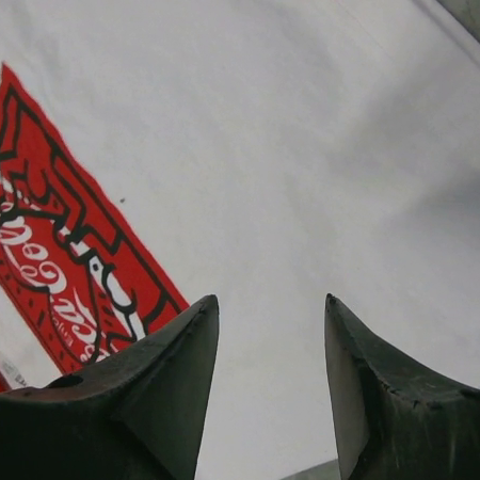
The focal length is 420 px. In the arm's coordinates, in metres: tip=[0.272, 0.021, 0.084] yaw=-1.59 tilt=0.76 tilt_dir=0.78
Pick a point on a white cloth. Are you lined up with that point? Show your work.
White cloth: at (299, 149)
Spot straight below the gripper: (359, 247)
Gap right in the picture ≈ -0.034 m
Gap up in the picture ≈ 0.044 m
Picture right, in the arm's axes = (cos(yaw), sin(yaw)) = (cos(-1.59), sin(-1.59)) = (-0.019, -1.000)
Picture up, in the arm's axes = (-sin(yaw), cos(yaw)) = (1.000, -0.019)
Move = gap right × picture right + gap up × picture up = -0.034 × (-0.019, -1.000) + 0.044 × (1.000, -0.019) = (0.045, 0.033) m
Target = tip + move = (0.272, 0.021) + (0.045, 0.033) = (0.317, 0.054) m
Length of the move = √(0.045² + 0.033²) = 0.056 m
Lined up (within 0.02 m)? 0.056 ≥ 0.02, so no
